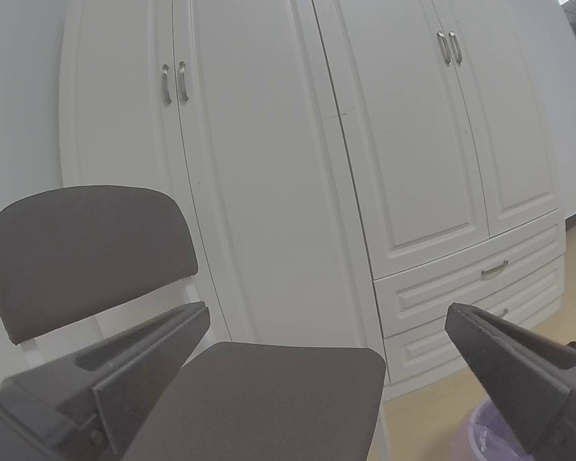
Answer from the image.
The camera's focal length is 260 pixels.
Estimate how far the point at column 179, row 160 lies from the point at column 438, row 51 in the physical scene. Looks like 79.5 centimetres.
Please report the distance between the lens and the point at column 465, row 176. 63.5 centimetres, roughly.
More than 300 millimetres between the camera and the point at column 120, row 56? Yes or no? yes
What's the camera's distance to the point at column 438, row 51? 57.0 centimetres.
